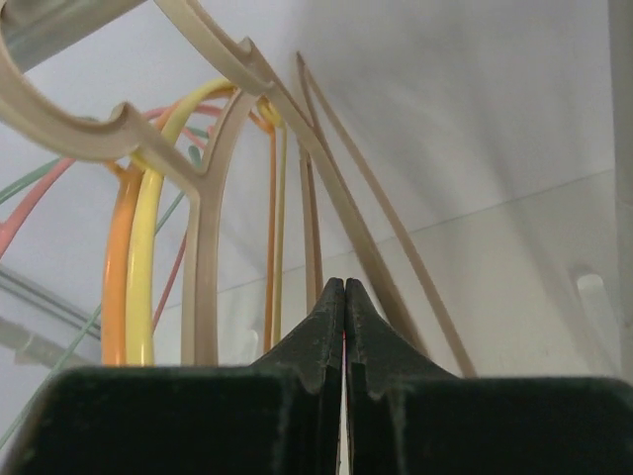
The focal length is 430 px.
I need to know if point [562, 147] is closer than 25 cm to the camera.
No

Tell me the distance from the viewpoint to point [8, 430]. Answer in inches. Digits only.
32.2

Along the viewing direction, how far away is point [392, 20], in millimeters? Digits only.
483

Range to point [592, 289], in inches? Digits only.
20.2

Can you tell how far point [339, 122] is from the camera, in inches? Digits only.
23.2

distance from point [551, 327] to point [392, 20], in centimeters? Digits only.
42.2

